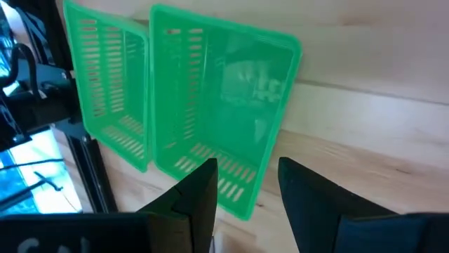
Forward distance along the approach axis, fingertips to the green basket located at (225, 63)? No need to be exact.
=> Roughly 12 centimetres.
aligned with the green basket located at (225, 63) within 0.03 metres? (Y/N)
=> N.
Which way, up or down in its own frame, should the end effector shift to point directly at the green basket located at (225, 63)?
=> Up.
